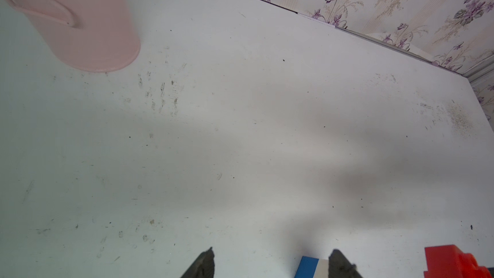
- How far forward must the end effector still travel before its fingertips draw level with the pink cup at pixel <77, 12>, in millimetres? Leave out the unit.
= 150
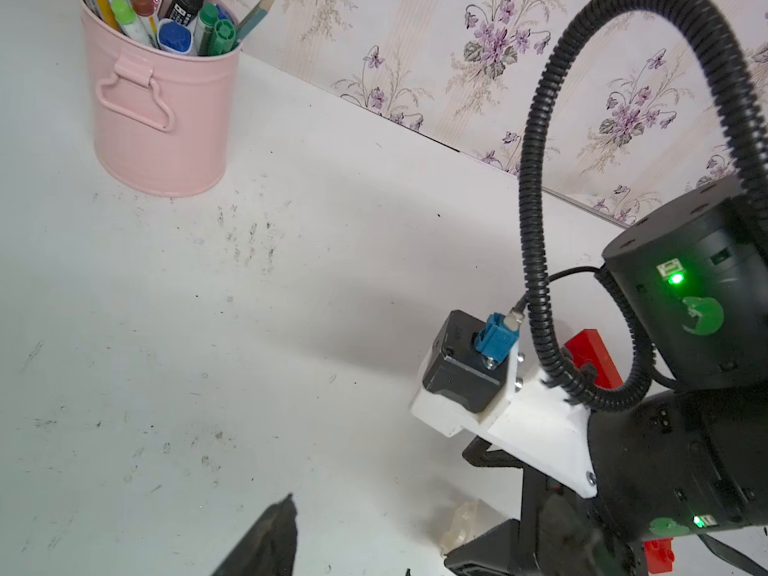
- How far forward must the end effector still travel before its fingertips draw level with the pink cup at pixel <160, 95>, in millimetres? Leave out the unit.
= 225
